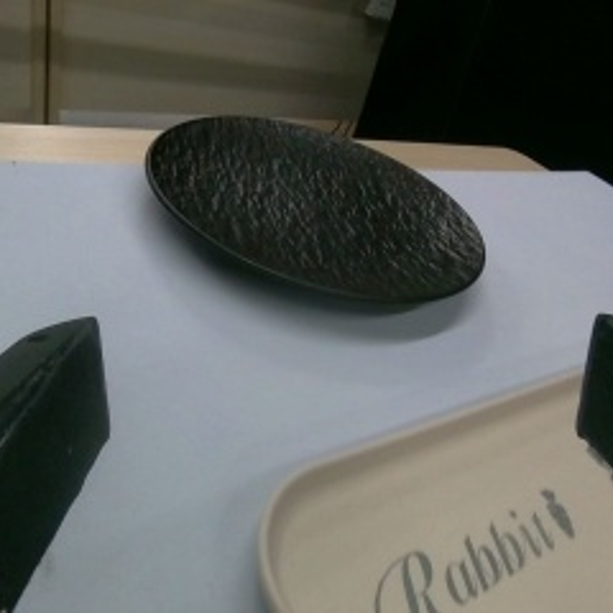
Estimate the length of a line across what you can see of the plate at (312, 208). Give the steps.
Real size: about 20.0 cm
Edges: (148, 153), (484, 265)
Apparent size = sqrt((484 - 148)^2 + (265 - 153)^2) = 354 px
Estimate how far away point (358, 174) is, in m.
0.395
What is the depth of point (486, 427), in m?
0.235
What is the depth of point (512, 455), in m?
0.227
